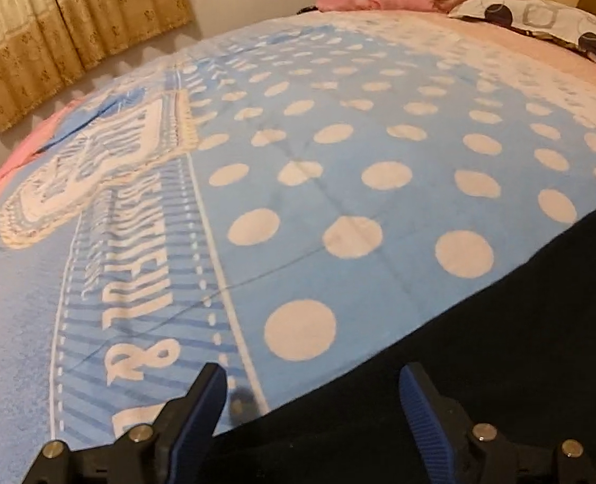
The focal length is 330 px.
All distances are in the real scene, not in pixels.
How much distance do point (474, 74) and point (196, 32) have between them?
2079 mm

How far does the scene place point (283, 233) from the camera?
0.185 metres

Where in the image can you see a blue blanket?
(348, 145)

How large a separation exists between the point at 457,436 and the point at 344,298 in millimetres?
89

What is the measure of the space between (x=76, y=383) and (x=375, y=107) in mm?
316

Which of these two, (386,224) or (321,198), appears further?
(321,198)

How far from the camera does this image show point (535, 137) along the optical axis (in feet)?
0.712

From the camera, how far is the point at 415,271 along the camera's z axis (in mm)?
150

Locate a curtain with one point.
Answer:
(67, 13)

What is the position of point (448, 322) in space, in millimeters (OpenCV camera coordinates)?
(65, 33, 126)

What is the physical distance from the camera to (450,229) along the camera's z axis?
163 millimetres

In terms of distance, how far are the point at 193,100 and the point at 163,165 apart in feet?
0.606

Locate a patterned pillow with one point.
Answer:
[560, 29]

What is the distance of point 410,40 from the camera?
0.501 m

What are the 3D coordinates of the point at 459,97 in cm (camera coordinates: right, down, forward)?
(16.4, -15.7, 28.5)

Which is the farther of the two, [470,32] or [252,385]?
[470,32]

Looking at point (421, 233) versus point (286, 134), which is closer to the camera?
point (421, 233)

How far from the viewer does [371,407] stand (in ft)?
0.358

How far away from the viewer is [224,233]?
0.196m

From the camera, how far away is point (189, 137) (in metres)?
0.323
